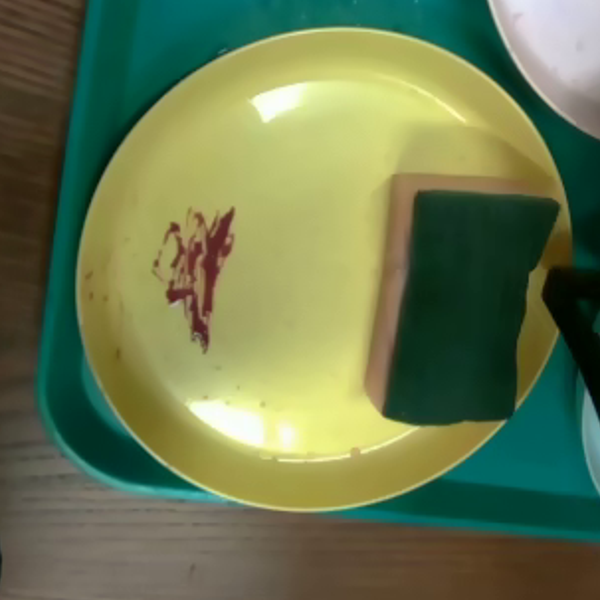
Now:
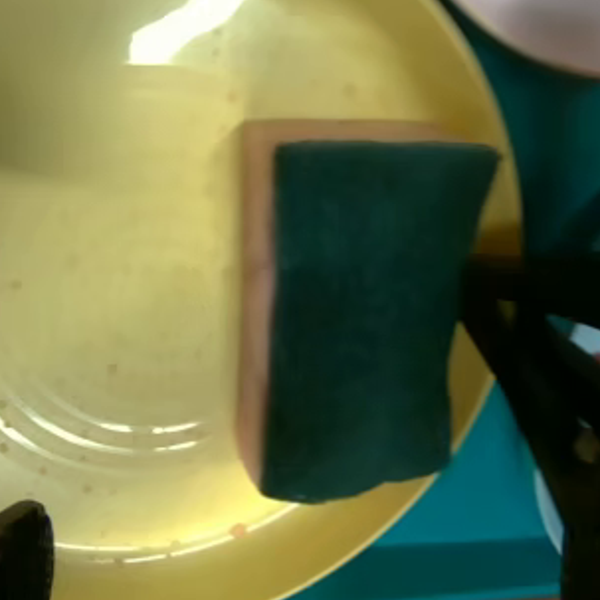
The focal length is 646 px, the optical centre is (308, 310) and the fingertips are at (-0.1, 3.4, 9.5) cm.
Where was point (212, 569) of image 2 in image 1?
[336, 473]
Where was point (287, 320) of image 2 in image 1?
[412, 302]
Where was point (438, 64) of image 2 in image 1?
[521, 143]
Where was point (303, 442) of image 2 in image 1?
[415, 382]
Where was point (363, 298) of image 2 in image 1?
[462, 292]
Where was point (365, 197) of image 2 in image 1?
[469, 226]
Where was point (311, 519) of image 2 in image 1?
[406, 450]
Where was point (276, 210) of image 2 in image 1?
[412, 232]
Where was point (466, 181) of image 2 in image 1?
[534, 220]
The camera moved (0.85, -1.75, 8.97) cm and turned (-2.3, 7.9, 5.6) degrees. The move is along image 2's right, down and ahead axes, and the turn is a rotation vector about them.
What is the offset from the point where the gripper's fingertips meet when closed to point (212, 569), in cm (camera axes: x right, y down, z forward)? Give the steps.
Same point in image 1: (336, 473)
Lens distortion: small
With the camera's turn undone = (336, 473) rotated by (2.3, -7.9, -5.6) degrees = (261, 447)
Disparity in y = 447 - 569 = -122 px
Pixels from centre = 447 - 310 = 137 px
Depth = (focal length × move down - pixels from centre × move ahead) / disparity = (646 × (-1.75) - 137 × 8.97) / (-122) = (-1130.5 - 1228.89) / (-122) = -2359.39 / (-122) = 19.3 cm
Right of the camera = (x - centre x) × depth / focal length = (212 - 308) × 19.3 / 646 = -2.9 cm
Down from the camera = (y - centre y) × depth / focal length = (569 - 310) × 19.3 / 646 = 7.7 cm
Offset = (right, down, depth) - fingertips = (-2.9, 7.7, 19.3) - (-0.1, 3.4, 9.5) = (-2.8, 4.3, 9.8) cm
Between the fingers? no
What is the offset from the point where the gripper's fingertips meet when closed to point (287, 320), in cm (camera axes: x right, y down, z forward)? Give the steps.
Same point in image 1: (412, 302)
Lens distortion: small
With the camera's turn undone = (412, 302) rotated by (2.3, -7.9, -5.6) degrees = (320, 271)
Disparity in y = 271 - 320 = -49 px
Pixels from centre = 271 - 310 = -39 px
Depth = (focal length × move down - pixels from centre × move ahead) / disparity = (646 × (-1.75) - (-39) × 8.97) / (-49) = (-1130.5 - (-349.83)) / (-49) = -780.67 / (-49) = 15.9 cm
Right of the camera = (x - centre x) × depth / focal length = (287 - 308) × 15.9 / 646 = -0.5 cm
Down from the camera = (y - centre y) × depth / focal length = (320 - 310) × 15.9 / 646 = 0.2 cm
Offset = (right, down, depth) - fingertips = (-0.5, 0.2, 15.9) - (-0.1, 3.4, 9.5) = (-0.4, -3.2, 6.4) cm
Between the fingers? no
